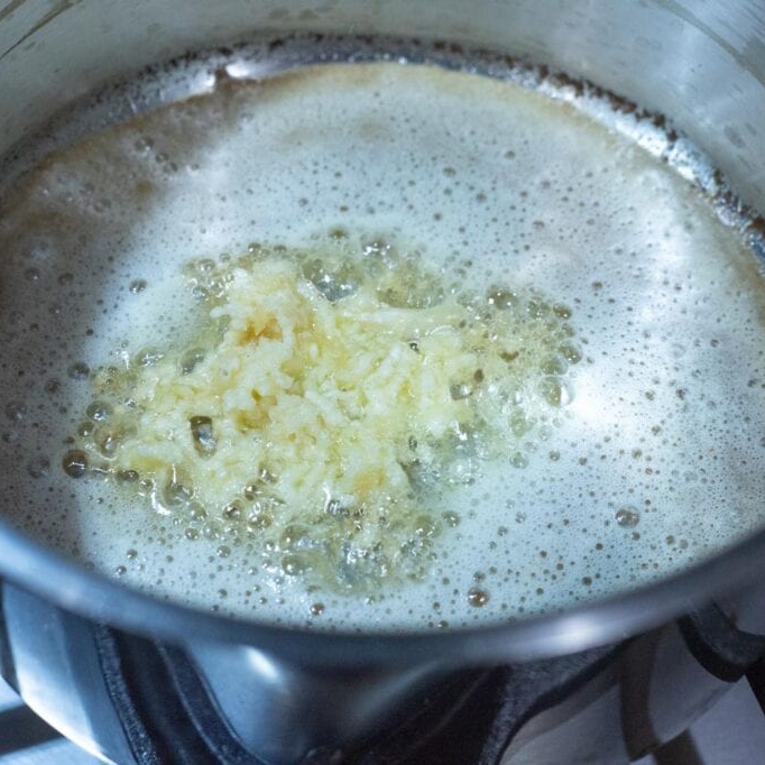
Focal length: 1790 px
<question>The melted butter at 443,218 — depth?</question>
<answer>41.6 centimeters.</answer>
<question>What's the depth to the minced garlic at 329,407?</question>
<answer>36.4 centimeters.</answer>
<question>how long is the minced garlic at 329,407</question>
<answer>10.8 centimeters.</answer>
